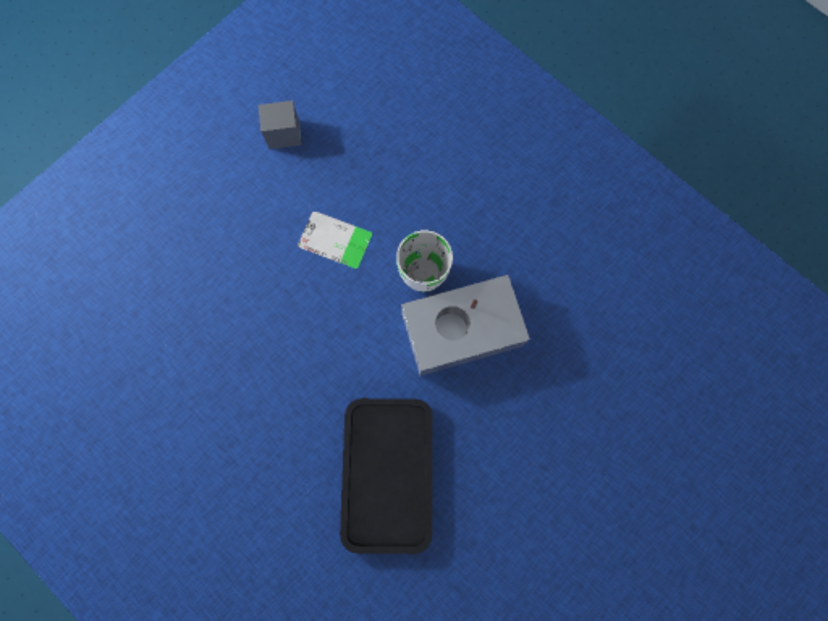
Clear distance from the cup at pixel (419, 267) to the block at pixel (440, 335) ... 9 mm
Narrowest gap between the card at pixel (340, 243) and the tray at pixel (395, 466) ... 170 mm
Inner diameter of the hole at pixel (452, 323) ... 42 mm
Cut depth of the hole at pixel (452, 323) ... 41 mm
